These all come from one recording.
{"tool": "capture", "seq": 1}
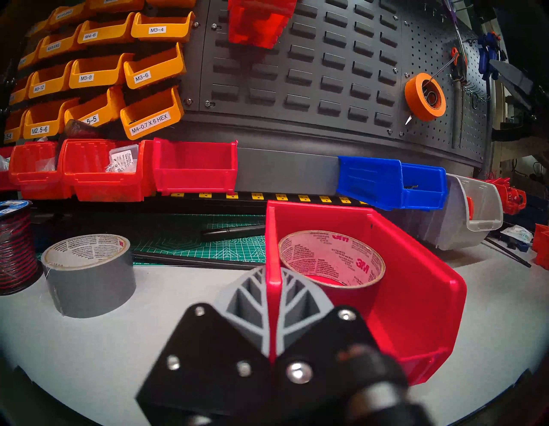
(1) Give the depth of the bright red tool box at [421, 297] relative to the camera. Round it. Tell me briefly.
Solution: Estimated at 11 centimeters.
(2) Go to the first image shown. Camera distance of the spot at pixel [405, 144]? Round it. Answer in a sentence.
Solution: It's roughly 50 centimeters from the lens.
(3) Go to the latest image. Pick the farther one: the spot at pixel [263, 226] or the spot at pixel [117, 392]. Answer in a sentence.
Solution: My answer is the spot at pixel [263, 226].
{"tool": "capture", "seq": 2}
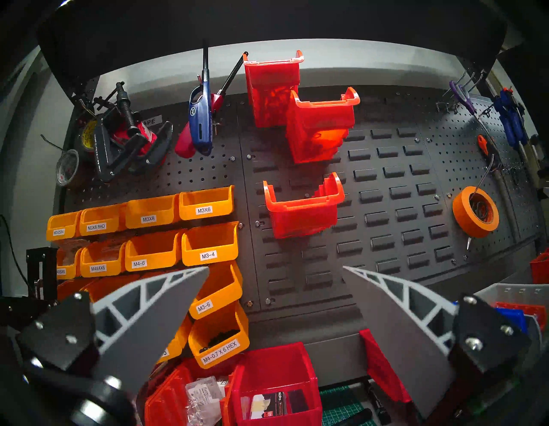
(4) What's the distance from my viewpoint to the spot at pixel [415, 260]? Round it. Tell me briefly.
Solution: Approximately 41 centimeters.
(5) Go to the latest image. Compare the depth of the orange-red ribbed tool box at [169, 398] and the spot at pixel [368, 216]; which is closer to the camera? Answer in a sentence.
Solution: I'd say the orange-red ribbed tool box at [169, 398].
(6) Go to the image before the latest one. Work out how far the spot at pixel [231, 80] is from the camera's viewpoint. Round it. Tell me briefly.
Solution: Approximately 37 centimeters.
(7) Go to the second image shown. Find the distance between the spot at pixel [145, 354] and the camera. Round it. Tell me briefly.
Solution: Close to 7 centimeters.
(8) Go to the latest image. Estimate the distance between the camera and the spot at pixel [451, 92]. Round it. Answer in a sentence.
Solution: Its depth is about 54 centimeters.
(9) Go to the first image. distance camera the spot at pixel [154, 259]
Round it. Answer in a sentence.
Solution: It's about 25 centimeters away.
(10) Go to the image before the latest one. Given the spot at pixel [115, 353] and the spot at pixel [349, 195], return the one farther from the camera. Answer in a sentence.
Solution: The spot at pixel [349, 195] is farther.
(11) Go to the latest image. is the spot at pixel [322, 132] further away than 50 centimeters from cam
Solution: no
